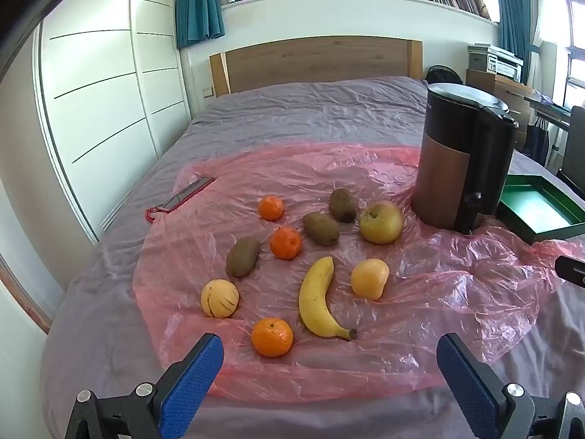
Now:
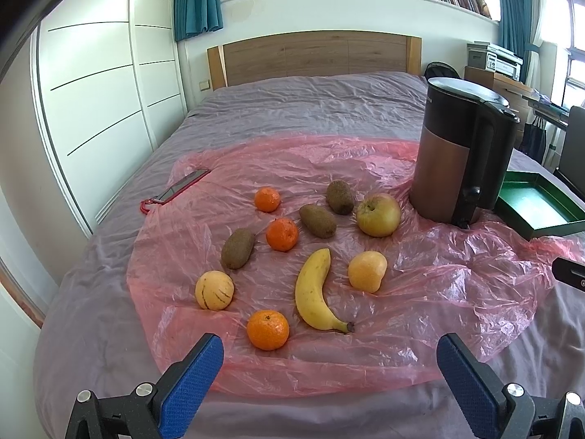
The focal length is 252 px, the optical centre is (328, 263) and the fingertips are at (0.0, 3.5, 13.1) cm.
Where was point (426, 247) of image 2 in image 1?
[428, 254]
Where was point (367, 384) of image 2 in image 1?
[370, 390]
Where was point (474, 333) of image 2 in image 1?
[476, 339]
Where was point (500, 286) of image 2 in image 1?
[501, 291]
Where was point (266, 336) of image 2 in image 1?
[270, 343]
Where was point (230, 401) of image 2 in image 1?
[236, 406]
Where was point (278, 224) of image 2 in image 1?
[282, 233]
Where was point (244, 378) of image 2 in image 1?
[249, 384]
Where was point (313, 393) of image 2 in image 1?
[317, 399]
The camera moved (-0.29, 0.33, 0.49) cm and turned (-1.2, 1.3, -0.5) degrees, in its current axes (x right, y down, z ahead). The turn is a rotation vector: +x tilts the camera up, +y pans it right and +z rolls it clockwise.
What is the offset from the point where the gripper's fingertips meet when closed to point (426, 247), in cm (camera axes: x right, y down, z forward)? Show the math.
Match in image 1: (428, 254)
Lens distortion: small
With the camera's turn undone = (428, 254) rotated by (1.2, -1.3, 0.5) degrees = (422, 250)
Parallax in x = 422 − 426 = -4 px, too small to triangulate
Depth by eye ≈ 32.9 cm
Right of the camera ≈ 13.5 cm
Down from the camera ≈ -2.2 cm
Offset = (right, down, depth) − fingertips = (13.5, -2.2, 32.9) − (0.0, 3.5, 13.1) = (13.5, -5.7, 19.8) cm
Would closing now pinch that exact spot? no
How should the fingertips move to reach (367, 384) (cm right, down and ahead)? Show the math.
Match in image 1: (370, 390)
Lens distortion: too large to triangulate
Depth by eye ≈ 20.7 cm
Right of the camera ≈ 3.6 cm
Down from the camera ≈ 10.9 cm
Offset = (right, down, depth) − fingertips = (3.6, 10.9, 20.7) − (0.0, 3.5, 13.1) = (3.6, 7.4, 7.6) cm
Would closing now pinch that exact spot? no
